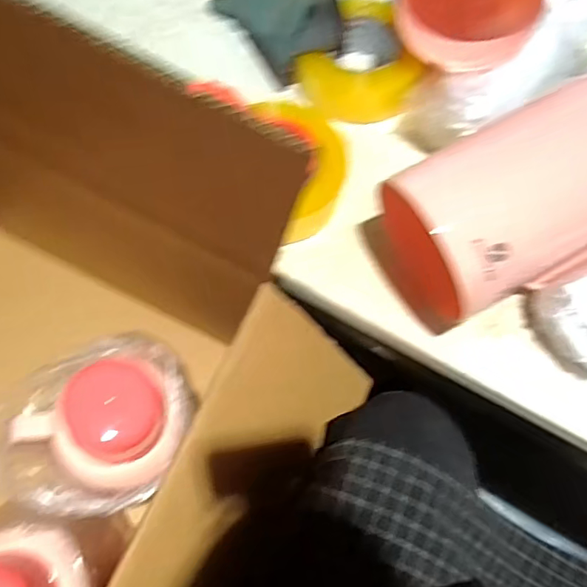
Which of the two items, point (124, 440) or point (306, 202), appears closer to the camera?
point (124, 440)

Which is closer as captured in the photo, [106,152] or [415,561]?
[415,561]

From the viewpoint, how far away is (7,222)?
2.397ft

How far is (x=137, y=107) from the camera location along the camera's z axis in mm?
472

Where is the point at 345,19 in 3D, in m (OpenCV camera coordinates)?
(0.057, -0.298, 0.600)

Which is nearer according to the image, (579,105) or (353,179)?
(579,105)

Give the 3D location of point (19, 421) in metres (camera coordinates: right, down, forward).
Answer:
(-0.258, 0.120, 0.506)

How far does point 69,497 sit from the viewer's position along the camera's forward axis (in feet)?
1.528

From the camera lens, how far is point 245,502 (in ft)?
1.513

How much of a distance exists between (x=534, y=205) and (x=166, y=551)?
0.405 metres

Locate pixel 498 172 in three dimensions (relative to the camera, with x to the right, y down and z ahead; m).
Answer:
(0.170, -0.100, 0.454)

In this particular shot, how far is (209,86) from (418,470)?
1.291ft

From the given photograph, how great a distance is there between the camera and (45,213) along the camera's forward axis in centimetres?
74.9

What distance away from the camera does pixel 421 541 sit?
389 millimetres

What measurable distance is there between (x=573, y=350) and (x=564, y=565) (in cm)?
18.2

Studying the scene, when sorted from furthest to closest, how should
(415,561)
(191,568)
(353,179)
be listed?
(353,179) → (191,568) → (415,561)

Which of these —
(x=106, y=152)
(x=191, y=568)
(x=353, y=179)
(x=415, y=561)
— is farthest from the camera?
(x=353, y=179)

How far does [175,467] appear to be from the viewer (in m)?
0.428

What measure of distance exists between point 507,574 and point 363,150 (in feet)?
1.406

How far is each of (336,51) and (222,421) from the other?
1.305 feet

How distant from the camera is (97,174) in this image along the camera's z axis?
18.85 inches

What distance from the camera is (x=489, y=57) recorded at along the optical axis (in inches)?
20.71

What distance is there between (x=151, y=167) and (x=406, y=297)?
0.259 m
